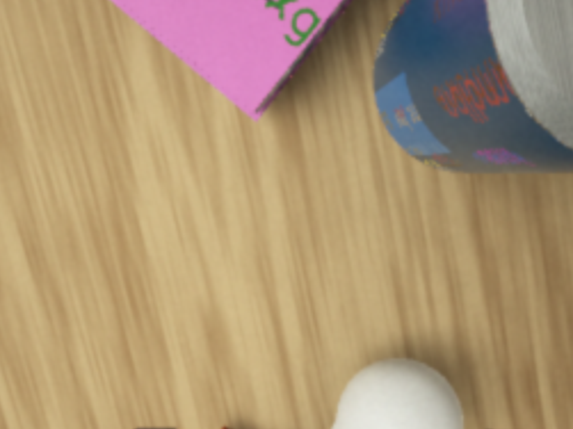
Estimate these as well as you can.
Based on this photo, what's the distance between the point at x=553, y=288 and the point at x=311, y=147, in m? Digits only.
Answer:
0.106
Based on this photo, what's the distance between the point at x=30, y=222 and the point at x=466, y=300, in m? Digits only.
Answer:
0.164
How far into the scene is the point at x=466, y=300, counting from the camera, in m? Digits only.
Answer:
0.227
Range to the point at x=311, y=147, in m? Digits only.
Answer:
0.222
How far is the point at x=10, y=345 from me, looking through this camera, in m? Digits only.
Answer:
0.225
